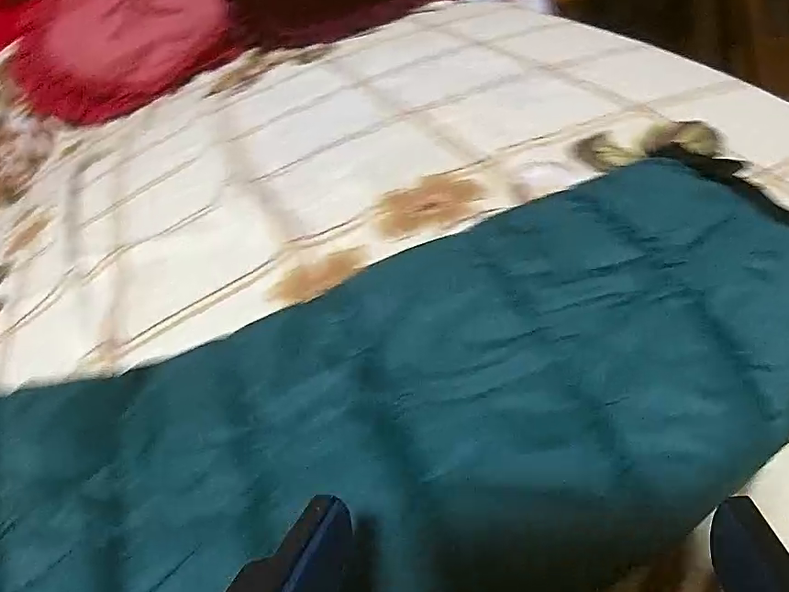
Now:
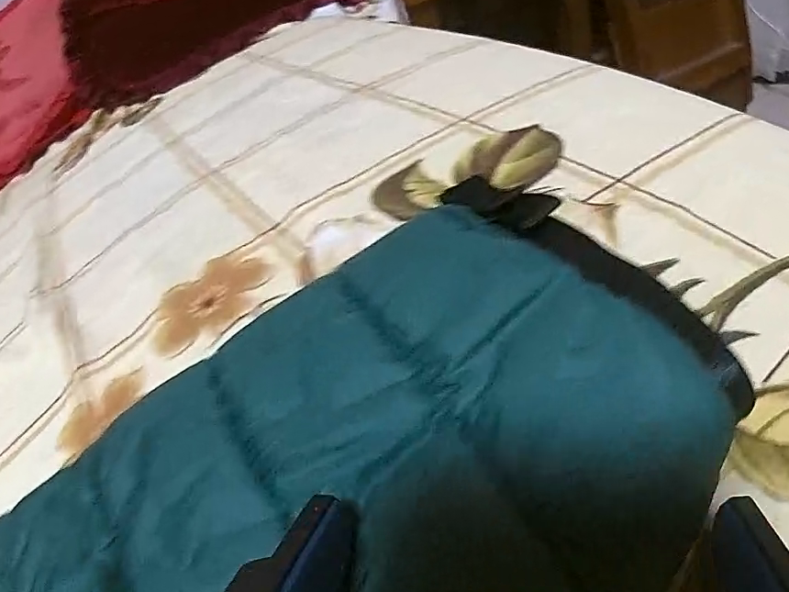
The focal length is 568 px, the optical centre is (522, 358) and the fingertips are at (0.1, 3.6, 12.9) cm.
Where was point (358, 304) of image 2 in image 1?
[592, 211]
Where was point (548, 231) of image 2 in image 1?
[736, 183]
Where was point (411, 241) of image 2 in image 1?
[633, 177]
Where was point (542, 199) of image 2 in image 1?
[730, 164]
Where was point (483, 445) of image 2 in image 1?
[696, 301]
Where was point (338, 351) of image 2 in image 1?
[583, 235]
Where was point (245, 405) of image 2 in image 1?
[503, 261]
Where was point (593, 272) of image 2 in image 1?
[771, 210]
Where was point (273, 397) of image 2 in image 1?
[530, 258]
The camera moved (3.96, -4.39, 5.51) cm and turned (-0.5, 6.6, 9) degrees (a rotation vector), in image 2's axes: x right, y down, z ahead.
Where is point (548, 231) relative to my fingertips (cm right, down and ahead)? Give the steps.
Same point in image 1: (736, 183)
Lens distortion: too large to triangulate
Depth by eye ≈ 14.7 cm
Right of the camera = (x - centre x) * depth / focal length = (548 - 522) * 14.7 / 568 = 0.7 cm
Down from the camera = (y - centre y) * depth / focal length = (231 - 358) * 14.7 / 568 = -3.3 cm
From the fingertips = (right, down, depth) - fingertips = (0.7, -3.3, 14.7) - (0.1, 3.6, 12.9) = (0.6, -6.9, 1.8) cm
Between the fingers? no
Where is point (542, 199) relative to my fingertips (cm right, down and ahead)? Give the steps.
Same point in image 1: (730, 164)
Lens distortion: too large to triangulate
Depth by eye ≈ 15.5 cm
Right of the camera ≈ 0.6 cm
Down from the camera ≈ -4.5 cm
From the fingertips = (right, down, depth) - fingertips = (0.6, -4.5, 15.5) - (0.1, 3.6, 12.9) = (0.5, -8.1, 2.6) cm
Between the fingers? no
